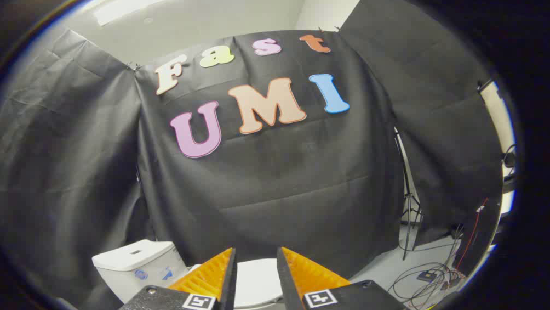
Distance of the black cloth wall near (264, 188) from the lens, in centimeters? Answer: 72.2 centimeters.
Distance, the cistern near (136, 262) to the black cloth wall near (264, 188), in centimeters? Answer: 57.6 centimeters.
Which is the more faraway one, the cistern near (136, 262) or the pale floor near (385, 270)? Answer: The pale floor.
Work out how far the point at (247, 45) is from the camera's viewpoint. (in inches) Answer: 35.5 inches.
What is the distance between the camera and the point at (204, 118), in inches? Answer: 30.8 inches.
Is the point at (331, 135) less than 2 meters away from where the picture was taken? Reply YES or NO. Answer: YES.
